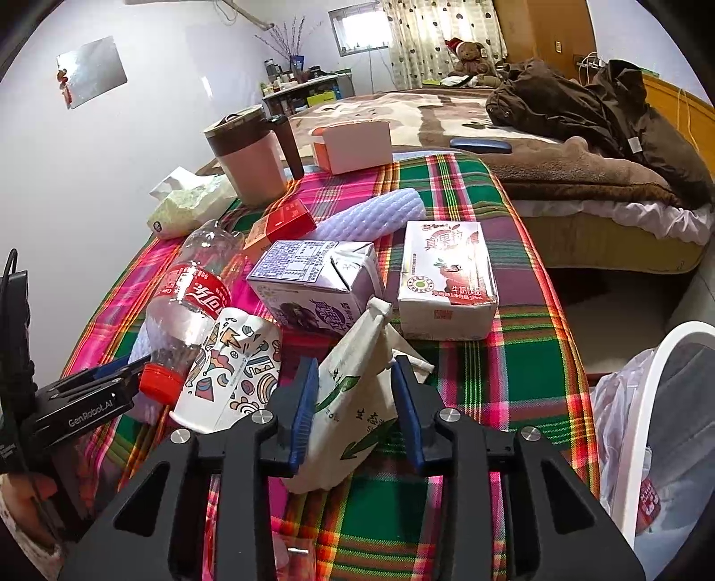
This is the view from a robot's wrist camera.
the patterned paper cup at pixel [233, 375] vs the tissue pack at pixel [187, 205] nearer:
the patterned paper cup
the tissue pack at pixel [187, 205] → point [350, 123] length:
245mm
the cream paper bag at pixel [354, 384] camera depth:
101mm
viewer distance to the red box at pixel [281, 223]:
210mm
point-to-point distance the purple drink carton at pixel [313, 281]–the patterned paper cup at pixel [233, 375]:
66mm
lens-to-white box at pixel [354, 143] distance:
314mm
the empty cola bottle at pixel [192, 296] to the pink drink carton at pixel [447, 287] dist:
157mm
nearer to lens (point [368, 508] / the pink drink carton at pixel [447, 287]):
point [368, 508]
